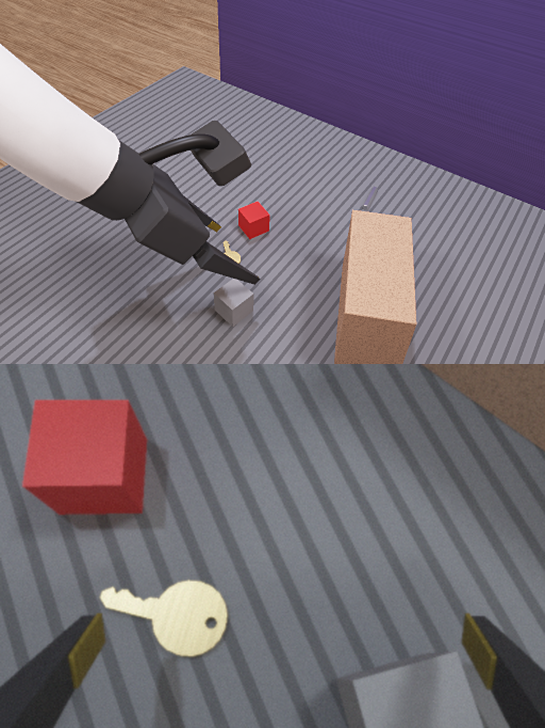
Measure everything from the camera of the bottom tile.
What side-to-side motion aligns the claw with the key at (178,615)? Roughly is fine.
0.04 m to the left or so.
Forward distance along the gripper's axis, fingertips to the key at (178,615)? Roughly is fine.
0.03 m in the pointing direction.
